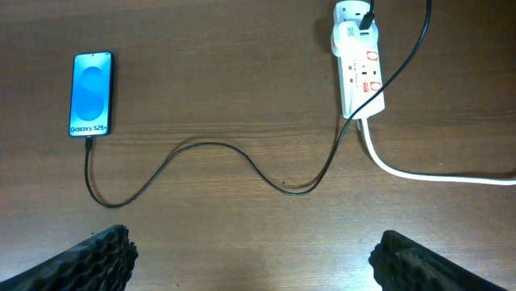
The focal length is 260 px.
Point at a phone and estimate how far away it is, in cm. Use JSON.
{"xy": [92, 81], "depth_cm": 48.1}
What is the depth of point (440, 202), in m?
0.42
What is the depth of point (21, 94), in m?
0.49
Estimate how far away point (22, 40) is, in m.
0.52
